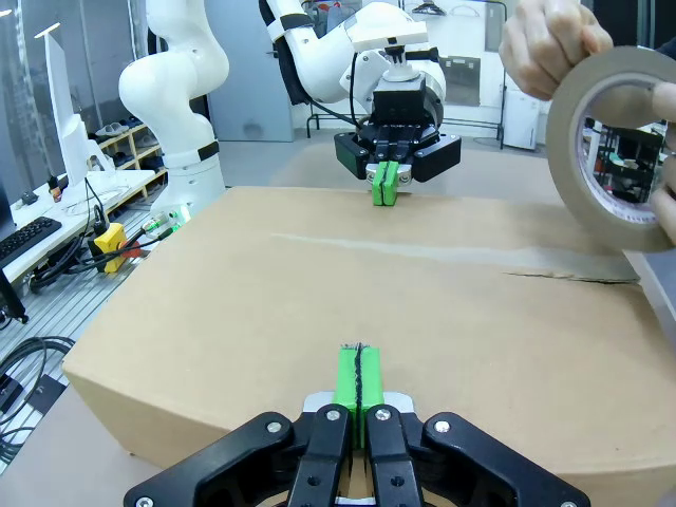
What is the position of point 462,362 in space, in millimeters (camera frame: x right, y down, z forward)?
(57, 47, 168)

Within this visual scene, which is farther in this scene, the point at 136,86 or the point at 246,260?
the point at 136,86

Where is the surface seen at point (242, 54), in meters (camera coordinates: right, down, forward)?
(-0.977, -2.109, 3.414)

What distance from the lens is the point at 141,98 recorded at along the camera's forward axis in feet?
1.755

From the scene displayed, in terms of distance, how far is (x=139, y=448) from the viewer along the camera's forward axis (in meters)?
0.209

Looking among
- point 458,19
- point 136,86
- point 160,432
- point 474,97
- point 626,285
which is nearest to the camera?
point 160,432

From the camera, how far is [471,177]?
2.053 feet

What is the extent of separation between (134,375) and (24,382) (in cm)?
51.6

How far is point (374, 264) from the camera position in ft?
0.786

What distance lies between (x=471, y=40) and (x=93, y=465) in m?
4.073

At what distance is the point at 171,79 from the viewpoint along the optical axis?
55.1 centimetres

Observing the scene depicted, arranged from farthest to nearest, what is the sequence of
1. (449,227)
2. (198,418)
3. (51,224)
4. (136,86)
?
(51,224)
(136,86)
(449,227)
(198,418)

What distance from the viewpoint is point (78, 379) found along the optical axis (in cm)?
17.3

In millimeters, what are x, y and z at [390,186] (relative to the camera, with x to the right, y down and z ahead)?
(42, -61, 305)

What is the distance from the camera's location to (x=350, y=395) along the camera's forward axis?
0.381ft

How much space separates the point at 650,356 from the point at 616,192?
2.867m

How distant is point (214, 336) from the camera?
19.3cm

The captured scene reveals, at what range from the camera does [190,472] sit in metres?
0.081

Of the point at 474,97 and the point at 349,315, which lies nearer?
the point at 349,315

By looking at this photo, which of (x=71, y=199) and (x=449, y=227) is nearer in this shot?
(x=449, y=227)

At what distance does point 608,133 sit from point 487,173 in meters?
2.244

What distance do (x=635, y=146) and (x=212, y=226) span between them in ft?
9.461

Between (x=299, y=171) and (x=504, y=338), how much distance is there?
0.565 metres
